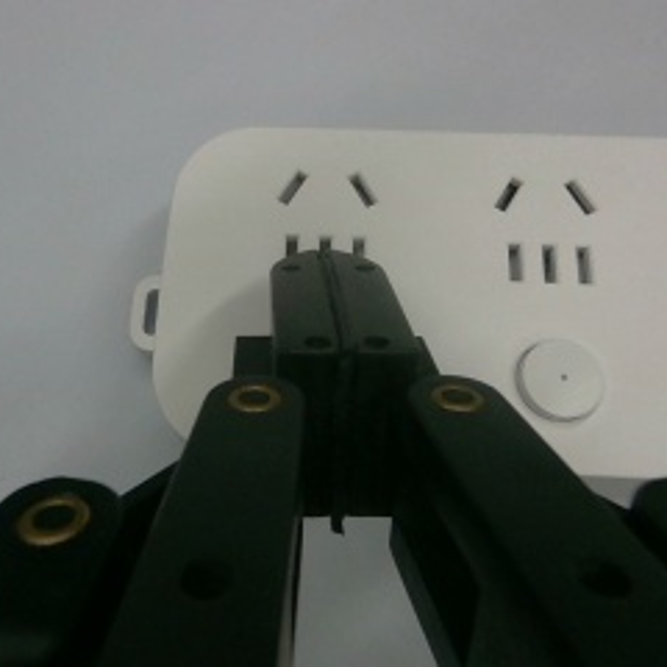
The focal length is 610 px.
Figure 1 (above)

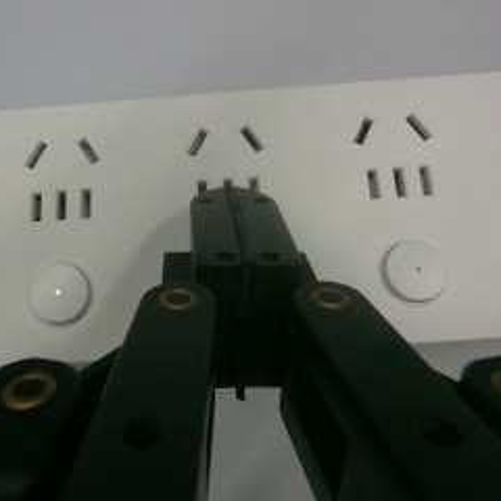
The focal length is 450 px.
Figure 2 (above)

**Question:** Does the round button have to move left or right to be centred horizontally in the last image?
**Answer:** Right

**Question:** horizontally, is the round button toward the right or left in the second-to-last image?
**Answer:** Right

